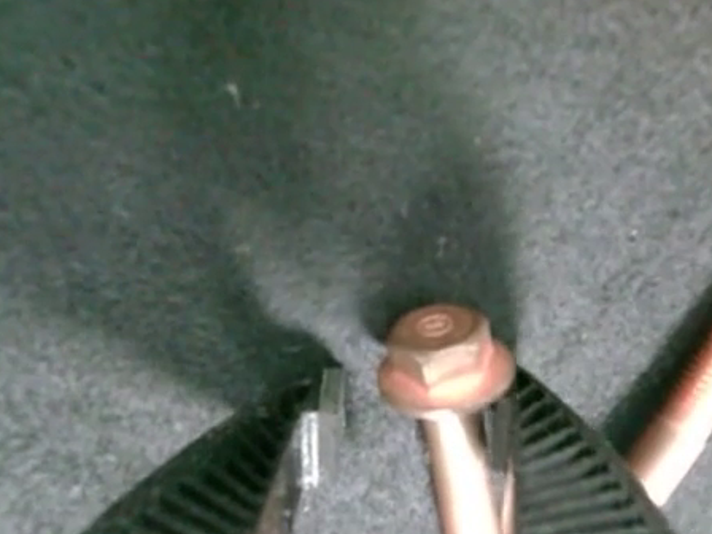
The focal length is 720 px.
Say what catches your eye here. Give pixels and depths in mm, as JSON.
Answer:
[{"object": "copper-coloured flange bolt", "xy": [442, 364], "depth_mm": 109}]

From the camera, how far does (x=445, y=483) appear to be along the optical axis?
11.5 cm

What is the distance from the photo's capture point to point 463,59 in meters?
0.104

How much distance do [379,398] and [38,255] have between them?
0.192 ft

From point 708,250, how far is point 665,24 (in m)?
0.038

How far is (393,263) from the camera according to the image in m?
0.115

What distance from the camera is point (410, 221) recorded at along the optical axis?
11.2cm

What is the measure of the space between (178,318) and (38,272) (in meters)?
0.021

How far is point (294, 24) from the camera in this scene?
0.100 meters

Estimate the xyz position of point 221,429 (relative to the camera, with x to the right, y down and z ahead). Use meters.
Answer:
(-0.020, 0.024, 0.106)

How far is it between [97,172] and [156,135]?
0.010m

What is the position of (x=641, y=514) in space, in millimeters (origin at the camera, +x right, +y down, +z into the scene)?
(38, 33, 95)

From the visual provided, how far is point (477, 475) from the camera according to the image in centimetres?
11.5

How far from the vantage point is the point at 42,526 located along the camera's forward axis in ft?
0.410

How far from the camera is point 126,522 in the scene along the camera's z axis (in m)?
0.088
